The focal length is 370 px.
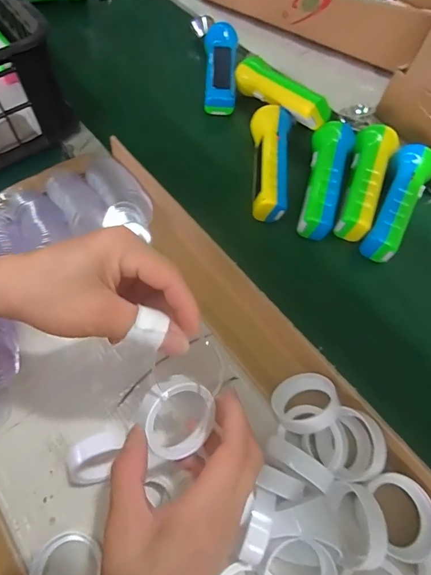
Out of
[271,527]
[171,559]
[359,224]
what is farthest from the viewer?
[359,224]

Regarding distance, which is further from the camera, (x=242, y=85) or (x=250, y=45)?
(x=250, y=45)

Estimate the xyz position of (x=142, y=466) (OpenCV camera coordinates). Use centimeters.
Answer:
(-4.5, 10.6, 23.1)

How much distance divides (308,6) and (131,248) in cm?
58.7

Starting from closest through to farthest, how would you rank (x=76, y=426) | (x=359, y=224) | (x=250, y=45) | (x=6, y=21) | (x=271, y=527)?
(x=271, y=527) < (x=76, y=426) < (x=359, y=224) < (x=6, y=21) < (x=250, y=45)

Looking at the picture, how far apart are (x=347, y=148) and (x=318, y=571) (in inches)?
16.69

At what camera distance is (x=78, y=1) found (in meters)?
0.626

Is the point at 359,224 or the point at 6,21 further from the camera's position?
the point at 6,21

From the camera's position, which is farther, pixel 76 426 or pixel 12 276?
pixel 76 426

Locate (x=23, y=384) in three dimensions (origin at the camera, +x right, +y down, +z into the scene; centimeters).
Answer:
(-18.5, 9.1, 35.0)

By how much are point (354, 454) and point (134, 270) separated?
256 millimetres

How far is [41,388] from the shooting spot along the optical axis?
1.156 feet

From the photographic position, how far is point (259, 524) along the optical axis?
0.918 feet

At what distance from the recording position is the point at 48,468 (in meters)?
0.326

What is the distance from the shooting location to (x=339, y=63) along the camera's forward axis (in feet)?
1.873

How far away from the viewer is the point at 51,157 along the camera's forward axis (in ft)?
1.532

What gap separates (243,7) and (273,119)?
31.3cm

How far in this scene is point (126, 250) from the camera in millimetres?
201

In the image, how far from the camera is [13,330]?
1.172ft

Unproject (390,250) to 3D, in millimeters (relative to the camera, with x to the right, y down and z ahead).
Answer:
(187, -43, 414)

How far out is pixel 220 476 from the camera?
0.217 meters

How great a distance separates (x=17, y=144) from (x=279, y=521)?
0.492m

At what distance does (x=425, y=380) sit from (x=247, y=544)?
325mm
